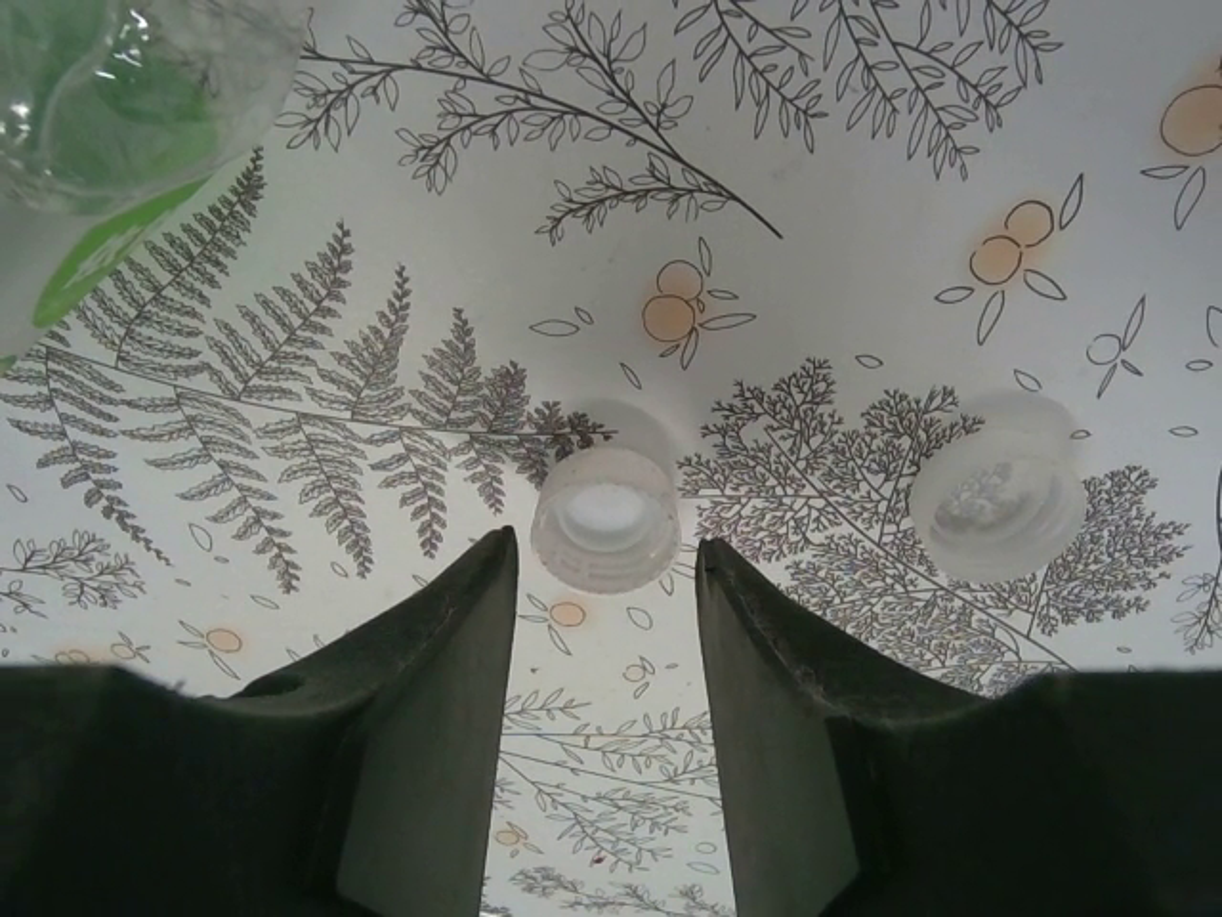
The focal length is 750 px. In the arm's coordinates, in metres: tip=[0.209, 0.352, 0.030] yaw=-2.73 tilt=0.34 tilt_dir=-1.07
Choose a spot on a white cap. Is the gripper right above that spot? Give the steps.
White cap: pixel (604, 533)
Spot straight below the gripper: (609, 507)
Error right in the image ≈ -0.001 m
Error up in the image ≈ -0.008 m
Image right, in the arm's axes = (cos(yaw), sin(yaw)) = (cos(-2.73), sin(-2.73)) = (-0.916, -0.400)
Image up, in the arm's axes = (-sin(yaw), cos(yaw)) = (0.400, -0.916)
Move = error right · image right + error up · image up = -0.001 · (-0.916, -0.400) + (-0.008) · (0.400, -0.916) = (-0.002, 0.008) m
Target = tip + move = (0.209, 0.352) + (-0.002, 0.008) = (0.207, 0.360) m
Length of the move = √((-0.002)² + 0.008²) = 0.008 m
Lined up (within 0.02 m)? 0.008 < 0.02, so yes
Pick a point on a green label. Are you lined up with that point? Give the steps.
Green label: pixel (104, 247)
Spot straight below the gripper: (609, 507)
Error right in the image ≈ -0.069 m
Error up in the image ≈ 0.065 m
Image right, in the arm's axes = (cos(yaw), sin(yaw)) = (cos(-2.73), sin(-2.73)) = (-0.916, -0.400)
Image up, in the arm's axes = (-sin(yaw), cos(yaw)) = (0.400, -0.916)
Move = error right · image right + error up · image up = -0.069 · (-0.916, -0.400) + 0.065 · (0.400, -0.916) = (0.089, -0.032) m
Target = tip + move = (0.209, 0.352) + (0.089, -0.032) = (0.298, 0.320) m
Length of the move = √(0.089² + (-0.032)²) = 0.095 m
Lined up (within 0.02 m)? 0.095 ≥ 0.02, so no
